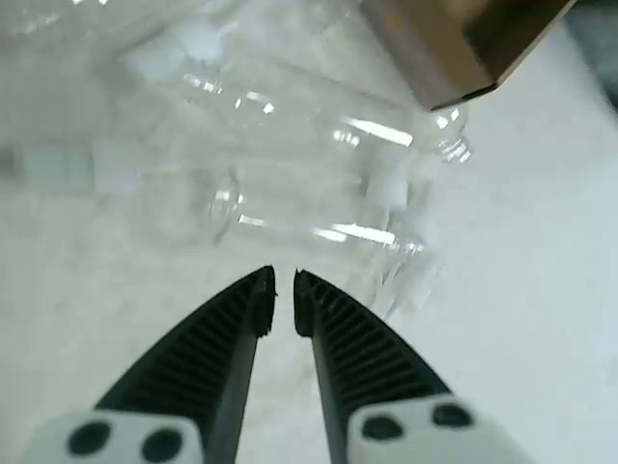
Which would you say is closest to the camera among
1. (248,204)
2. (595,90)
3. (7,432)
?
(7,432)

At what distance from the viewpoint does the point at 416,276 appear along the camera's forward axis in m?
0.292

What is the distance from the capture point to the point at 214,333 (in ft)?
0.343

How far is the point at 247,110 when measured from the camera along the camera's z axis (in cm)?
24.0

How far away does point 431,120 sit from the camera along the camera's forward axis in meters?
0.318

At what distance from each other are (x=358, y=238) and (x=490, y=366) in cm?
14.9

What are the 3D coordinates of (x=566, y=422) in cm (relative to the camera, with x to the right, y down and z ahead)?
(21.4, 16.5, 37.9)

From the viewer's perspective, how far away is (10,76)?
0.180 metres

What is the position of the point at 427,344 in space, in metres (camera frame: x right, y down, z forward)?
(0.072, 0.075, 0.292)

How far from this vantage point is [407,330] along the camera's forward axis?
28.4 centimetres

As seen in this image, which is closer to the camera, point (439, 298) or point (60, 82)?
point (60, 82)

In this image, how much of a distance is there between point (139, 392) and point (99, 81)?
0.165 m

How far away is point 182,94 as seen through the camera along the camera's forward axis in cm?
22.1

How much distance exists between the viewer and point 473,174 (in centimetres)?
33.7

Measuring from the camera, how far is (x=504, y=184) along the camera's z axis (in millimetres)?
358

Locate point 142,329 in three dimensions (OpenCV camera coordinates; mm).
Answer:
(-81, 44, 199)

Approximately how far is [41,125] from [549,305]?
0.383 meters

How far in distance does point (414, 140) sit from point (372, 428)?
0.256 m

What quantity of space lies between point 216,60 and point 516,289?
0.277 m

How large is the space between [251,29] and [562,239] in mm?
321

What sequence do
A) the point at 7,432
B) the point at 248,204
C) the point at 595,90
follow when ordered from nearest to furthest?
the point at 7,432 < the point at 248,204 < the point at 595,90

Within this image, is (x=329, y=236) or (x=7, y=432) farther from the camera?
(x=329, y=236)

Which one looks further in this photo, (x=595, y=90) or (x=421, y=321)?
(x=595, y=90)
